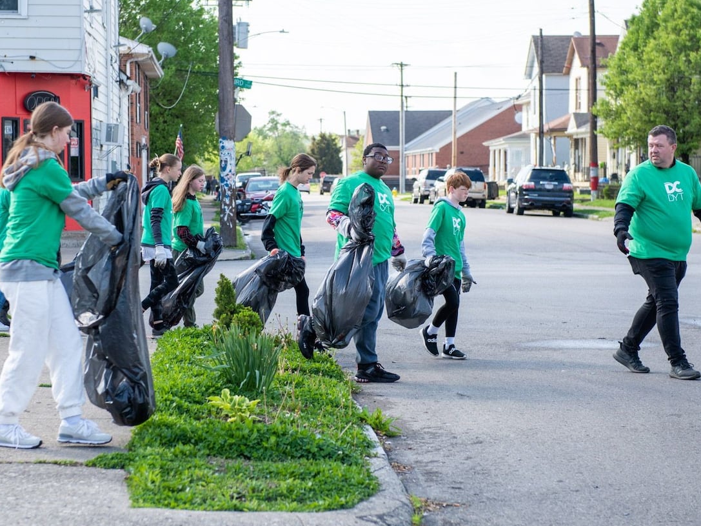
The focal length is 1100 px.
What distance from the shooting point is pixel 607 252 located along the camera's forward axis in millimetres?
22342

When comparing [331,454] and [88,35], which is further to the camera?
[88,35]

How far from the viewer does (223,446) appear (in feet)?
18.5

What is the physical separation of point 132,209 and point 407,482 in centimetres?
206

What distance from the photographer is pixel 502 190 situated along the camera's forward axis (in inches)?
2953

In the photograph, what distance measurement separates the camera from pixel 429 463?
604 centimetres

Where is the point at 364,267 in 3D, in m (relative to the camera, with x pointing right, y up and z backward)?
(0.11, -0.03, -8.28)

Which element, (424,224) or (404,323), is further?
(424,224)

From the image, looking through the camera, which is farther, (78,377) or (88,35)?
(88,35)

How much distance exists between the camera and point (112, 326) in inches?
229

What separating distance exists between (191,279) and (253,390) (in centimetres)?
318

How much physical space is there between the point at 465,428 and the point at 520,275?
1059 cm

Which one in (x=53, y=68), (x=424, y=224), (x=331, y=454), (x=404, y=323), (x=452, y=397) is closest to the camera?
(x=331, y=454)

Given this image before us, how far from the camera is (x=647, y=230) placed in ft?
28.6

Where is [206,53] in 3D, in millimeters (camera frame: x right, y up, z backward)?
(-6379, 9272, -48257)

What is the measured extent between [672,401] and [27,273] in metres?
4.55

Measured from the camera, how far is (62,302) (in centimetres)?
561

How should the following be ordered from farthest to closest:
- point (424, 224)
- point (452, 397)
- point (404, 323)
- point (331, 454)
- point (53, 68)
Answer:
point (424, 224) > point (53, 68) > point (404, 323) > point (452, 397) > point (331, 454)

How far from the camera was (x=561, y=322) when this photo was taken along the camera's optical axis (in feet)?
38.9

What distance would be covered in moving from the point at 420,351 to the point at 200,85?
135ft

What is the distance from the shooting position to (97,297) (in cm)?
578

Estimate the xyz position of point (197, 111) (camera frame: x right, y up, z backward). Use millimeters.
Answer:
(-7132, 7075, -50778)

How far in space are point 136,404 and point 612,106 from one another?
4404 centimetres
